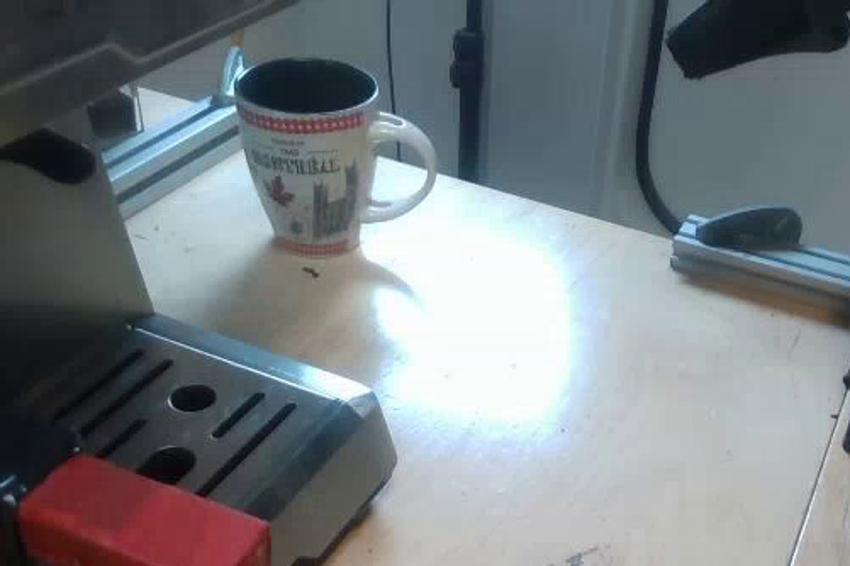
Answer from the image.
breadth of the white mug located at (x=314, y=126):
10 cm.
estimated depth of the white mug located at (x=314, y=126):
58 cm.
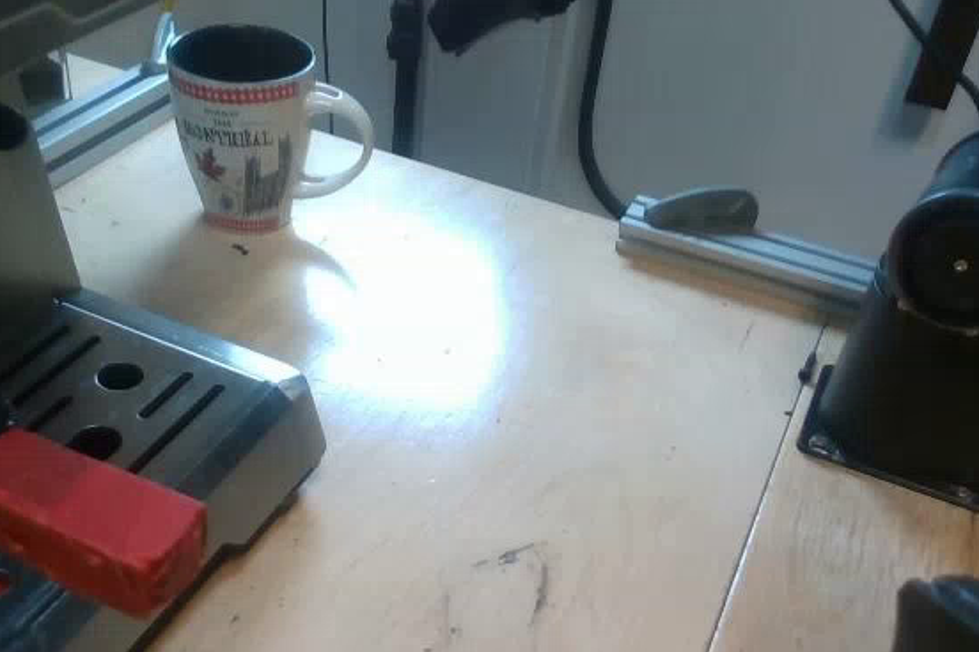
estimated depth of the white mug located at (x=249, y=93):
58 cm.
